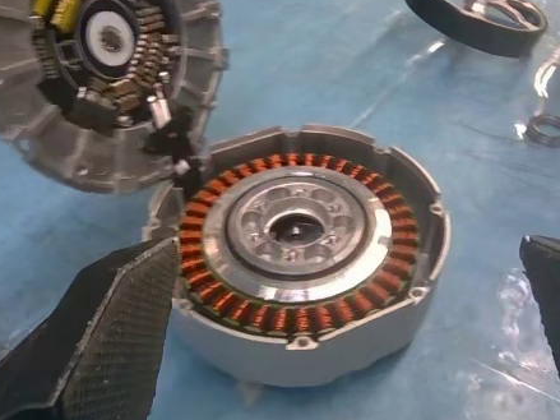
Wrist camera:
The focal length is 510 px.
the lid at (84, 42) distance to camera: 14.6 cm.
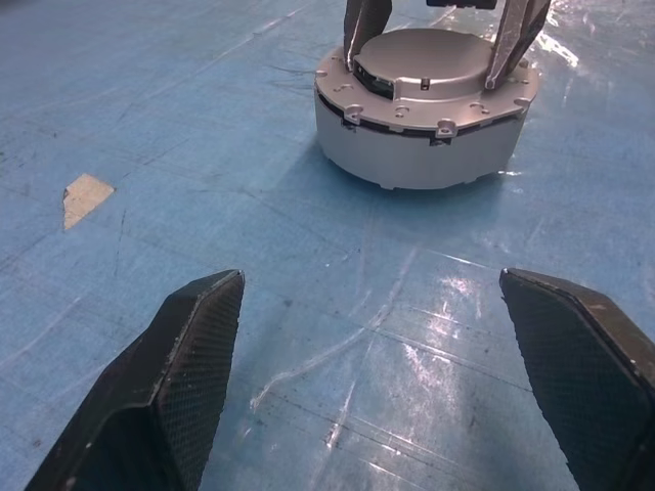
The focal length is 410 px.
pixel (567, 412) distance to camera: 7.5 cm.
